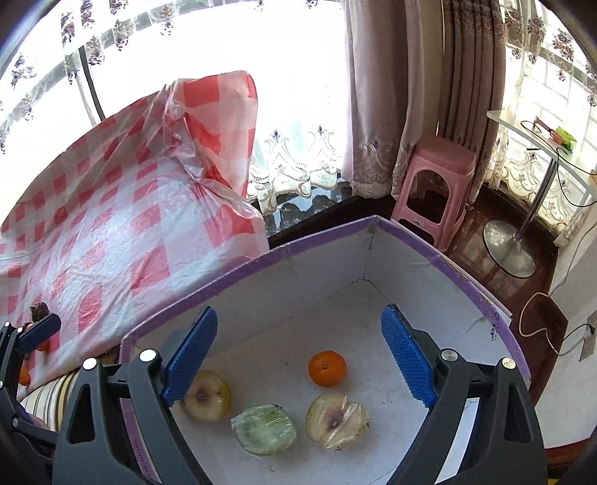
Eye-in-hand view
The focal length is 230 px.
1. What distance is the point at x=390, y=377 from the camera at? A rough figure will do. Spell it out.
twenty-two centimetres
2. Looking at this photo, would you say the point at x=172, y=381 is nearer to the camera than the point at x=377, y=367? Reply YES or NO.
YES
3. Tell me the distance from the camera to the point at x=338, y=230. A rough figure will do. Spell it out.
twenty-three centimetres
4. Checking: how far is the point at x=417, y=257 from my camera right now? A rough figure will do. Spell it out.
twenty-one centimetres
